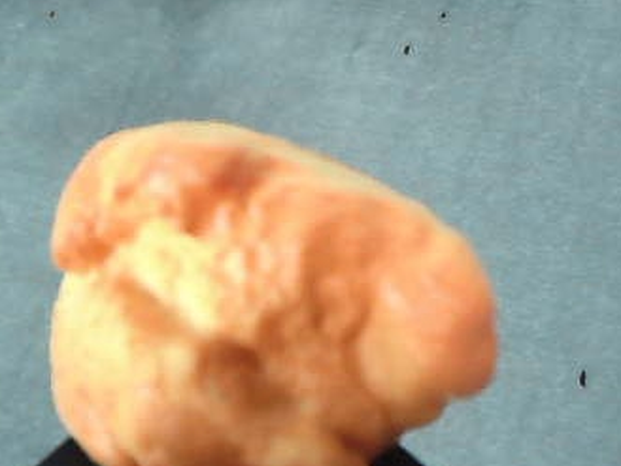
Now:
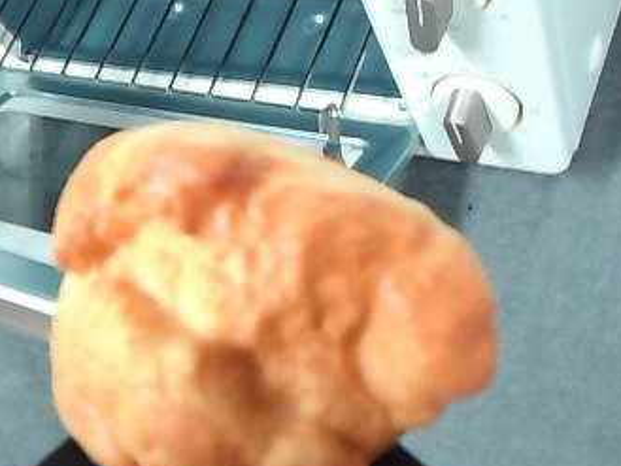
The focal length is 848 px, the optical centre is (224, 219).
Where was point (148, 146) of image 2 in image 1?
moved
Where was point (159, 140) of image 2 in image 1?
moved
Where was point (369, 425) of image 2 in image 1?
moved
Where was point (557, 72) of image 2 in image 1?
out of view
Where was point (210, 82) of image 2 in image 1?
out of view
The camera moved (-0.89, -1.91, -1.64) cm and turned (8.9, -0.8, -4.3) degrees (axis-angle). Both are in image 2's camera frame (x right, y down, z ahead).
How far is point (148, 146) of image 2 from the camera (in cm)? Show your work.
In image 1: it moved, so can't triangulate
Estimated depth ~ 9.1 cm
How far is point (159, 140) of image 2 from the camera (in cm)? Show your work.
In image 1: it moved, so can't triangulate
Estimated depth ~ 9.1 cm
